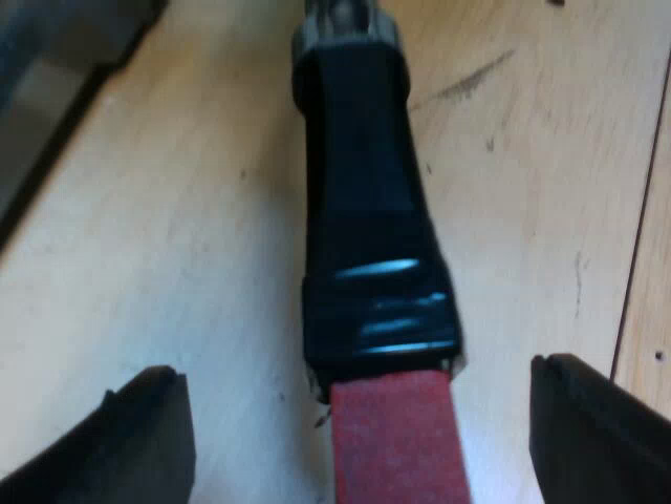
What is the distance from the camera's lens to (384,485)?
0.10m

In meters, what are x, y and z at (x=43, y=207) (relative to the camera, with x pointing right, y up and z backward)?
(-0.133, 0.027, -0.284)

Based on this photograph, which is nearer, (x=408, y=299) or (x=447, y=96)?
(x=408, y=299)

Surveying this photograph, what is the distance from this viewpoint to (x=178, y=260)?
274mm

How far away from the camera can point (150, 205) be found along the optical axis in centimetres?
28.5

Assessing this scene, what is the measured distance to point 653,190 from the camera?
0.954 feet

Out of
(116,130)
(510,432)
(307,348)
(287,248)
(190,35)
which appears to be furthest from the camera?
(190,35)

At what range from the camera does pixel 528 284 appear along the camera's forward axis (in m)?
0.27

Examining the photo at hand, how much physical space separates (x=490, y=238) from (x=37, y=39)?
0.20 m

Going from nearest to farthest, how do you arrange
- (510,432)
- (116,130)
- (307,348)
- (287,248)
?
(307,348) < (510,432) < (287,248) < (116,130)

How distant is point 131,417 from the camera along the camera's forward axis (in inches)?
3.74

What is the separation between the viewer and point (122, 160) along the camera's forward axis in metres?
0.29

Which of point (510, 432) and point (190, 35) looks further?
point (190, 35)

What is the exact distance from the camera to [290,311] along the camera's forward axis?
265 mm

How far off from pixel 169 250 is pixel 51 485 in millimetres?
205

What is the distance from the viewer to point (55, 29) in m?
0.26

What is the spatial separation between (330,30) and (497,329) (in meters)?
0.16

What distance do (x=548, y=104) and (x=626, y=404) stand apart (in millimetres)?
244

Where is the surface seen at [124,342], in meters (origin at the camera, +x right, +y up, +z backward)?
(-0.089, -0.030, -0.259)

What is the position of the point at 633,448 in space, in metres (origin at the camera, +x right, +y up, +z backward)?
(0.038, -0.024, -0.083)

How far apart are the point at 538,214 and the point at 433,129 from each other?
0.06m

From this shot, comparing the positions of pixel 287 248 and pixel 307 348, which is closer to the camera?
pixel 307 348

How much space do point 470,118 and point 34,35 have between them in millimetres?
193
